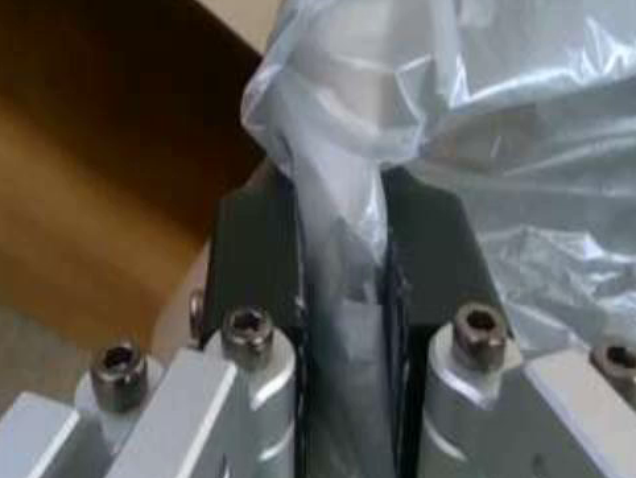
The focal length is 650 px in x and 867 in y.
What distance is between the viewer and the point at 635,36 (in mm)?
139

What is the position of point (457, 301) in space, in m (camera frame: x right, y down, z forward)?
(0.020, 0.007, 0.098)

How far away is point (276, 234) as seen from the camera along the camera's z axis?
0.364ft

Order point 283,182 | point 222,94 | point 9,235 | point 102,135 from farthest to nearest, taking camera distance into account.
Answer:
point 222,94 → point 102,135 → point 9,235 → point 283,182

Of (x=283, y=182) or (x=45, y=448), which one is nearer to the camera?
(x=45, y=448)

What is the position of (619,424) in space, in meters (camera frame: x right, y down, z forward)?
(0.034, 0.016, 0.077)

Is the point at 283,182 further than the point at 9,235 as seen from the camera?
No

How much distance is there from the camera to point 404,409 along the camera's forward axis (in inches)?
3.92

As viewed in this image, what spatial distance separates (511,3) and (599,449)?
0.249 feet

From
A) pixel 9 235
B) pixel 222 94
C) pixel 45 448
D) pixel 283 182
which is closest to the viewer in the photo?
pixel 45 448

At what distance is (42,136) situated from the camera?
457 millimetres

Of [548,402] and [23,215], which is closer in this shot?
[548,402]

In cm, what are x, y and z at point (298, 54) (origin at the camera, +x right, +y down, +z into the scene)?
(-0.4, -2.5, 11.4)

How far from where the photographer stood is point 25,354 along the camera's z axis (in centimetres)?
46.0

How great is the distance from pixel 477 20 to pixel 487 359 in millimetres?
57

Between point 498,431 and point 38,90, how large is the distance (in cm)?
45.9

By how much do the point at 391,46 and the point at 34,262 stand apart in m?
0.365

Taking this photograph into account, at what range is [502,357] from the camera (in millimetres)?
92

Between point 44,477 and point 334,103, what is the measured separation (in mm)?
65

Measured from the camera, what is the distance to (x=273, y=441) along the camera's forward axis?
0.310 ft

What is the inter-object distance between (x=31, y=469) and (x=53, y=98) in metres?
0.449

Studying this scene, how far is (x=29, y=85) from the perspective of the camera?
1.526 feet

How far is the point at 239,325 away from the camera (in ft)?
0.312
